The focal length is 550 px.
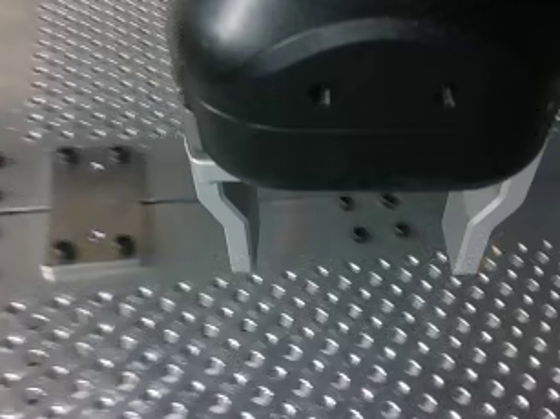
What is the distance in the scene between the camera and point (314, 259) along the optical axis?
0.330m

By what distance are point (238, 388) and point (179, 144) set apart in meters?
0.188

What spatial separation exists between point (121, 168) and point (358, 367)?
0.634 ft

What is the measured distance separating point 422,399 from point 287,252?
0.373 ft

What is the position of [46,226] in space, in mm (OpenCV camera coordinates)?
(-132, 10, 324)

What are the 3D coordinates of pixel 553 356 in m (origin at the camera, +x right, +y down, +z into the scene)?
(0.152, 0.082, 0.299)

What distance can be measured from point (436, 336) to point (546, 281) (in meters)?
0.092

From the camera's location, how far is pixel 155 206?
0.345 meters

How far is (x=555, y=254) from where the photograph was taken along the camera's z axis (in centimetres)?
35.7

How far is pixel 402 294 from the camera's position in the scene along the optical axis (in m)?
0.318

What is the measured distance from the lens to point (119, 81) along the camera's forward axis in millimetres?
437

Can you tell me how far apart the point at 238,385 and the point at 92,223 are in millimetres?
128

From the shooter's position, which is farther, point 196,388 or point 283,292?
point 283,292

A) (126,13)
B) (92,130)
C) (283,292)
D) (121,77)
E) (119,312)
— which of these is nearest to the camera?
(119,312)

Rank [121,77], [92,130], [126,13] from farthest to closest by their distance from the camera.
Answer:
[126,13] > [121,77] > [92,130]

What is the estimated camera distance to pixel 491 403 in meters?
0.274

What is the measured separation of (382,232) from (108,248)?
0.165m

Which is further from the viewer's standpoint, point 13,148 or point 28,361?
point 13,148

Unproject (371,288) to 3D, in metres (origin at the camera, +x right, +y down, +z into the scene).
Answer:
(0.053, 0.046, 0.319)

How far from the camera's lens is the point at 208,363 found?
27.3 cm

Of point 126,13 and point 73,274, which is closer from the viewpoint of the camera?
point 73,274

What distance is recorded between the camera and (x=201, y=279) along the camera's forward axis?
0.310 metres

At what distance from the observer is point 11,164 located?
1.169 feet
